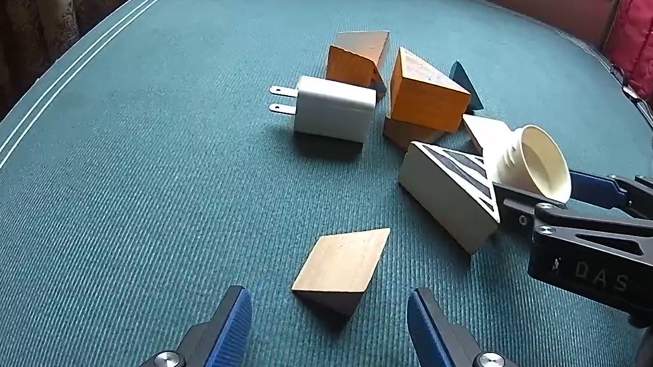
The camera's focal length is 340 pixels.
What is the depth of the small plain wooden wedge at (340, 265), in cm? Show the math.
Real size ≈ 3.7 cm
Endpoints: (317, 308), (360, 231)
Apparent size = √((360 - 317)² + (308 - 231)²) = 88 px
Depth = focal length · real size / apparent size = 340 · 3.7 / 88 = 14.3 cm
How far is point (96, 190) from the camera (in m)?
0.15
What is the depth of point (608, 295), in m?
0.09
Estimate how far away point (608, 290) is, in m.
0.09
